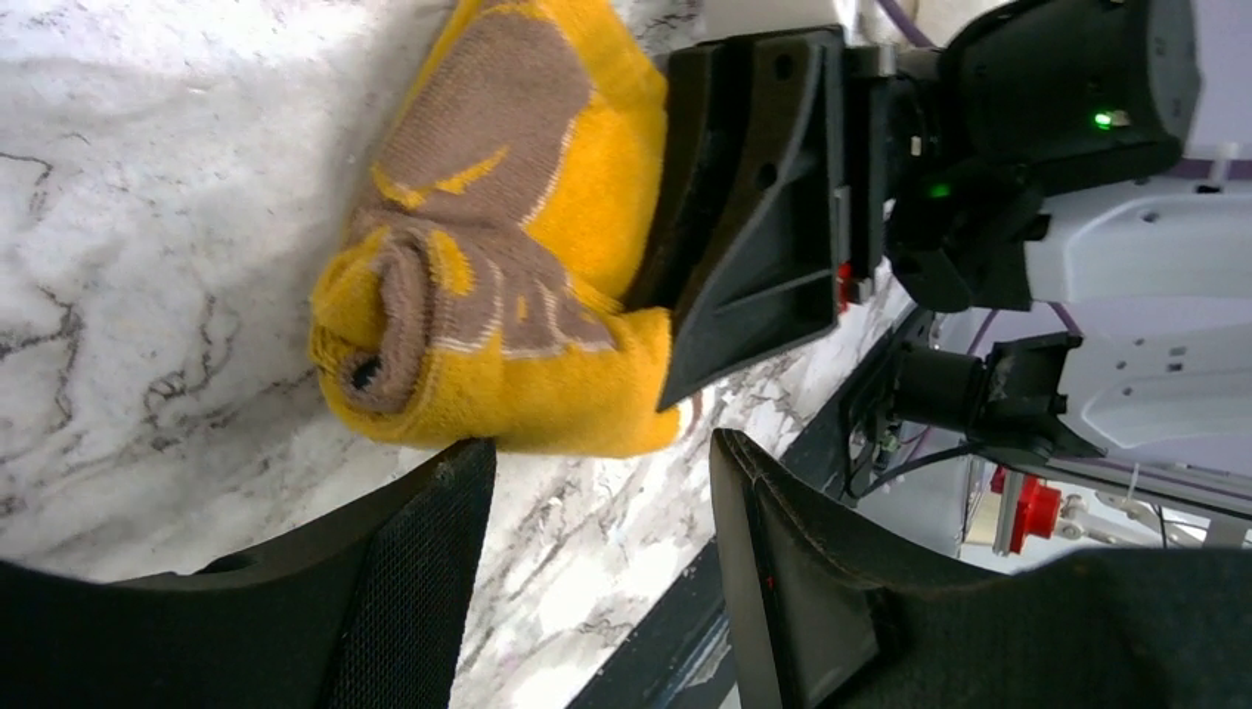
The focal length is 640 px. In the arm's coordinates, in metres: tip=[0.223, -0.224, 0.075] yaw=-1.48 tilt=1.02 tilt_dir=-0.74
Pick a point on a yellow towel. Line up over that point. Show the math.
Yellow towel: at (476, 343)
Spot straight below the gripper: (538, 421)
Error right in the picture ≈ -0.016 m
Error up in the picture ≈ 0.023 m
Picture right, in the arm's axes = (cos(yaw), sin(yaw)) = (cos(-1.48), sin(-1.48)) = (0.091, -0.996)
Picture up, in the arm's axes = (-sin(yaw), cos(yaw)) = (0.996, 0.091)
Move = error right · picture right + error up · picture up = -0.016 · (0.091, -0.996) + 0.023 · (0.996, 0.091) = (0.021, 0.018) m
Target = tip + move = (0.223, -0.224) + (0.021, 0.018) = (0.244, -0.206) m
Length of the move = √(0.021² + 0.018²) = 0.028 m
Lined up before moving (within 0.02 m)? 0.028 ≥ 0.02, so no
